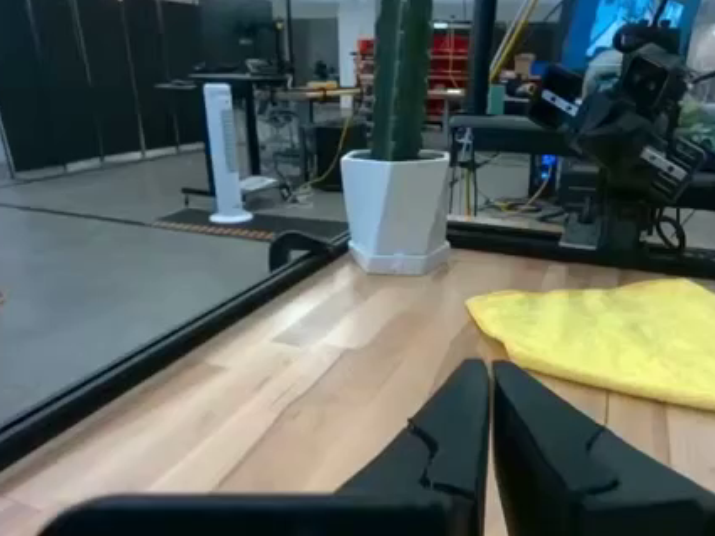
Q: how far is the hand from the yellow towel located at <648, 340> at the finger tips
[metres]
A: Approximately 0.427 m.
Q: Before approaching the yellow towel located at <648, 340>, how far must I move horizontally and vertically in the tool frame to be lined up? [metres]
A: Right 0.180 m; down 0.159 m.
